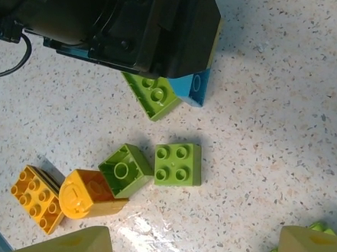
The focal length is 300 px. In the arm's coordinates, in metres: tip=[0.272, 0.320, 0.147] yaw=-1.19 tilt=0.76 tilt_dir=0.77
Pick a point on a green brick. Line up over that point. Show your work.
Green brick: pixel (150, 94)
Where the gripper would land: (258, 217)
Offset right in the picture ≈ -0.081 m
Offset up in the picture ≈ 0.100 m
Picture right, in the arm's axes = (cos(yaw), sin(yaw)) = (cos(-1.19), sin(-1.19)) = (0.372, -0.928)
Picture up, in the arm's axes = (-sin(yaw), cos(yaw)) = (0.928, 0.372)
Move = offset right · picture right + offset up · picture up = -0.081 · (0.372, -0.928) + 0.100 · (0.928, 0.372) = (0.063, 0.112) m
Target = tip + move = (0.272, 0.320) + (0.063, 0.112) = (0.335, 0.432) m
Distance to move = √(0.063² + 0.112²) = 0.129 m
Lined up before moving (within 0.02 m)? 0.129 ≥ 0.02, so no
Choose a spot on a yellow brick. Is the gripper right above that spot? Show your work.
Yellow brick: pixel (36, 199)
Where the gripper would land: (258, 217)
Offset right in the picture ≈ -0.192 m
Offset up in the picture ≈ 0.015 m
Picture right, in the arm's axes = (cos(yaw), sin(yaw)) = (cos(-1.19), sin(-1.19)) = (0.372, -0.928)
Picture up, in the arm's axes = (-sin(yaw), cos(yaw)) = (0.928, 0.372)
Move = offset right · picture right + offset up · picture up = -0.192 · (0.372, -0.928) + 0.015 · (0.928, 0.372) = (-0.058, 0.184) m
Target = tip + move = (0.272, 0.320) + (-0.058, 0.184) = (0.214, 0.504) m
Distance to move = √((-0.058)² + 0.184²) = 0.193 m
Lined up (within 0.02 m)? 0.193 ≥ 0.02, so no
